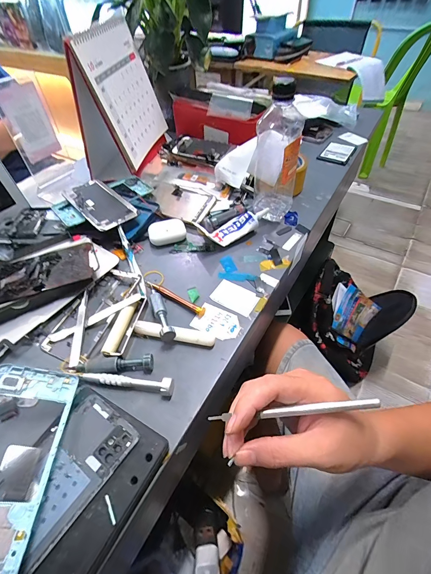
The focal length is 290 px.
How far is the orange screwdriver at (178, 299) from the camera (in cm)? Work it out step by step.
Edges: (148, 281), (204, 314)
Physical size parallel to the image plane ≈ 8.7 cm
Size in the image = √((204 − 148)² + (314 − 281)²) = 65 px
Depth = focal length × physical size / size in the image = 290 × 8.7 / 65 = 38.8 cm
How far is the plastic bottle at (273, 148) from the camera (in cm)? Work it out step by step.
Edges: (289, 77), (267, 220)
Physical size parallel to the image plane ≈ 22.3 cm
Size in the image = √((289 − 267)² + (220 − 77)²) = 145 px
Depth = focal length × physical size / size in the image = 290 × 22.3 / 145 = 44.6 cm
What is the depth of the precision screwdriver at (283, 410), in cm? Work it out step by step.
Edges: (207, 419), (380, 402)
Physical size parallel to the image plane ≈ 14.5 cm
Size in the image = √((380 − 207)² + (419 − 402)²) = 174 px
Depth = focal length × physical size / size in the image = 290 × 14.5 / 174 = 24.2 cm
